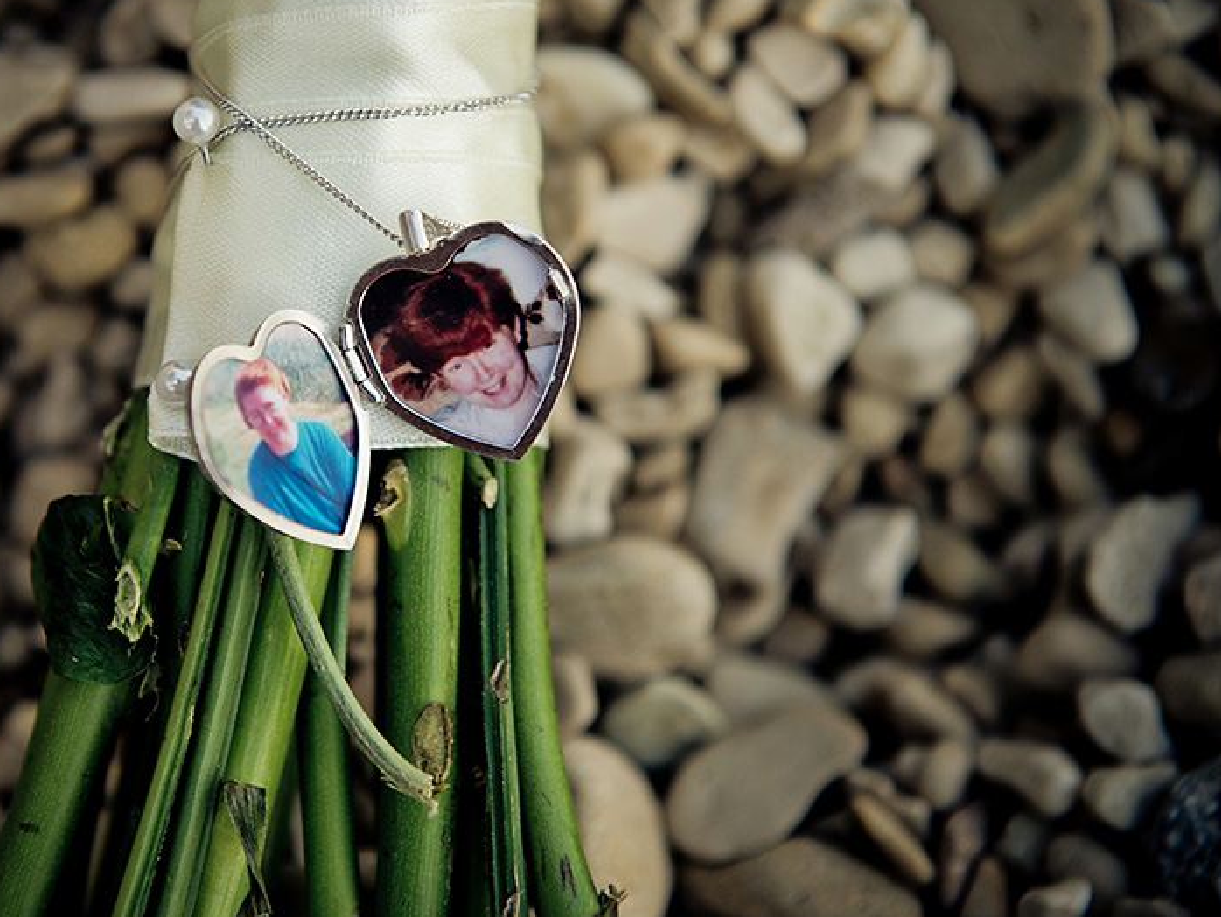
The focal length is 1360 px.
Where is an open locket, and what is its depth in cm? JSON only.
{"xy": [404, 359], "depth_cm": 15.6}
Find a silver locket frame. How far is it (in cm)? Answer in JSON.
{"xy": [432, 265], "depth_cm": 15.6}
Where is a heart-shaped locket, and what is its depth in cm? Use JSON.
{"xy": [284, 429], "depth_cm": 14.8}
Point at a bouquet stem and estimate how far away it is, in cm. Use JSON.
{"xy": [418, 697], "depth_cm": 15.9}
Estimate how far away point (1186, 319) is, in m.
0.223
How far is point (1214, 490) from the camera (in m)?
0.217
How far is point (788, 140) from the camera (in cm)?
22.3
